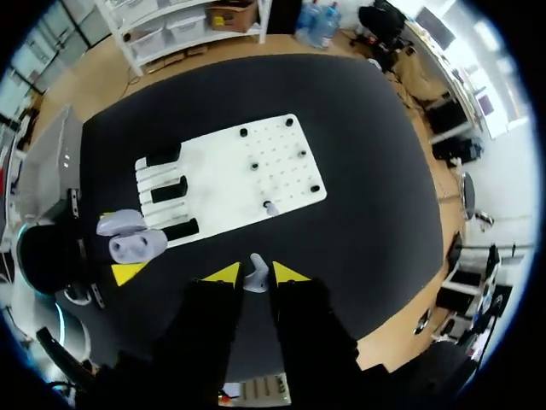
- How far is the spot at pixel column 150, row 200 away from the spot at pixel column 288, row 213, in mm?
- roughly 223 millimetres
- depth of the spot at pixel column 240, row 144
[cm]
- roughly 27.7 centimetres
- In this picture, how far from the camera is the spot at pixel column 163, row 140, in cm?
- roughly 27.2 centimetres
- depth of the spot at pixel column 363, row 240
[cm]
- roughly 28.5 centimetres
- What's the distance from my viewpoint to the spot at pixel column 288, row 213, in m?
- roughly 0.276 metres
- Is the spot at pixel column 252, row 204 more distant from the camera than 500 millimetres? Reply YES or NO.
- NO
